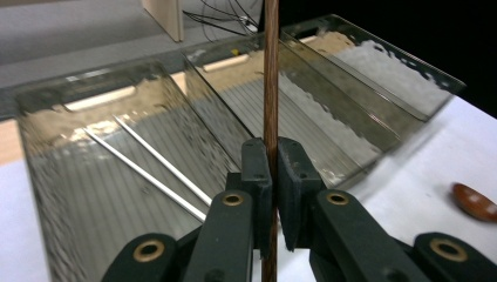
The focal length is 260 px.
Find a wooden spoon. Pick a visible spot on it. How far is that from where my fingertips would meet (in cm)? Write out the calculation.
Where the fingertips would meet: pixel (269, 158), depth ≈ 11.4 cm
Wooden spoon: pixel (475, 203), depth ≈ 31.5 cm
Ahead = object depth - fingertip depth = 31.5 - 11.4 = 20.1 cm
Right of the fingertips ≈ 27.4 cm
Down from the fingertips ≈ 7.0 cm
Straight-line distance = sqrt(ahead^2 + right^2 + down^2) = sqrt(20.1^2 + 27.4^2 + 7.0^2) = 34.7 cm
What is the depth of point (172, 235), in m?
0.257
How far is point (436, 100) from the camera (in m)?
0.418
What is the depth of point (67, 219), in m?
0.250
